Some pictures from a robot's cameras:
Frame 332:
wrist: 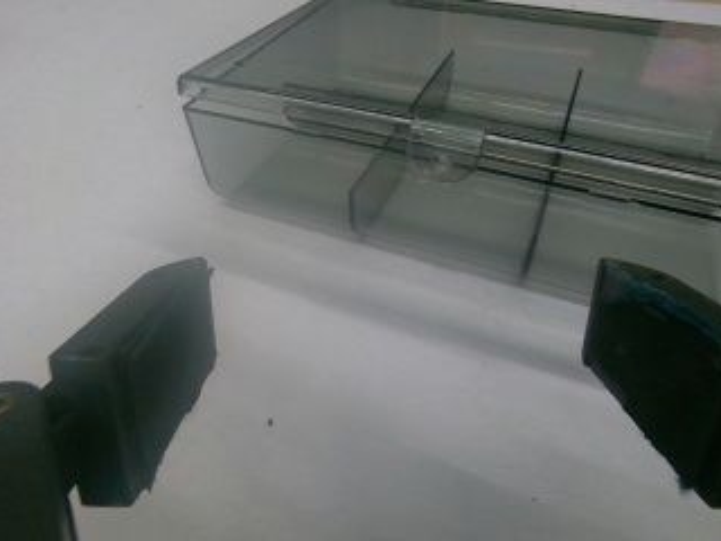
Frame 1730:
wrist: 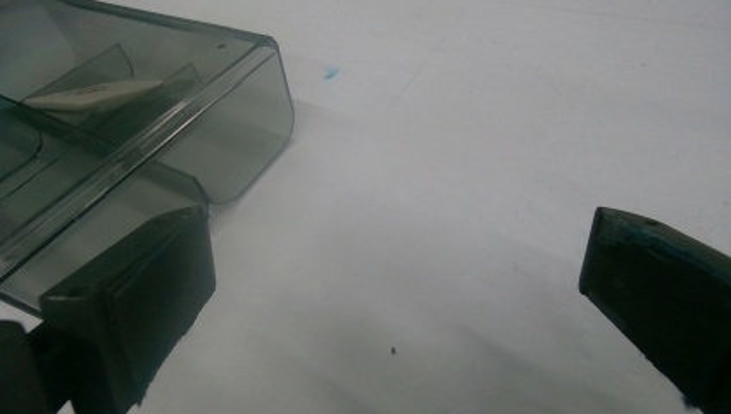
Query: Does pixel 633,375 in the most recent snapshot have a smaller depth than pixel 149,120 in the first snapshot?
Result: Yes
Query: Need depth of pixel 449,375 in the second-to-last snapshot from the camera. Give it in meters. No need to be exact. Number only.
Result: 0.14
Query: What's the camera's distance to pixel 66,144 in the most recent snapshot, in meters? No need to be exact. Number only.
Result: 0.19
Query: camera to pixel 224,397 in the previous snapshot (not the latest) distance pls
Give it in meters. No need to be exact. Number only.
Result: 0.14
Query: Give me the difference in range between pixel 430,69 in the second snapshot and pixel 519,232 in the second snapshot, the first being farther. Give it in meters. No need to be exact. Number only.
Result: 0.07
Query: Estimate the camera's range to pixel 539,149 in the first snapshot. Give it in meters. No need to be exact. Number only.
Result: 0.13
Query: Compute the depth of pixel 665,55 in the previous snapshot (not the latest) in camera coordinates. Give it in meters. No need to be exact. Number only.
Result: 0.19
